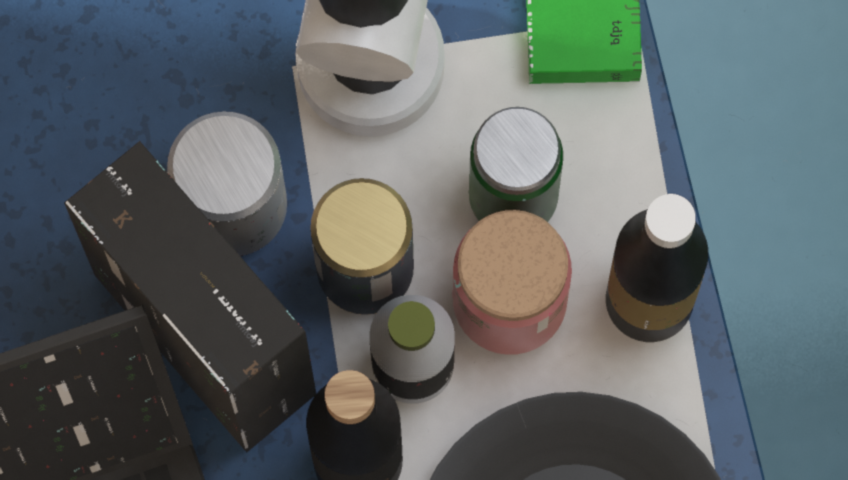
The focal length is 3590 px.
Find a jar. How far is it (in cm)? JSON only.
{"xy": [515, 164], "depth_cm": 232.4}
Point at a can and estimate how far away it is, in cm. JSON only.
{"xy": [362, 245], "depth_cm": 231.7}
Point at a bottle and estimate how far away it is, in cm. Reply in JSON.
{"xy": [354, 430], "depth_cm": 221.8}
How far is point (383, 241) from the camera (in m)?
2.318
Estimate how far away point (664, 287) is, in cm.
228.1
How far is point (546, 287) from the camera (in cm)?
232.0
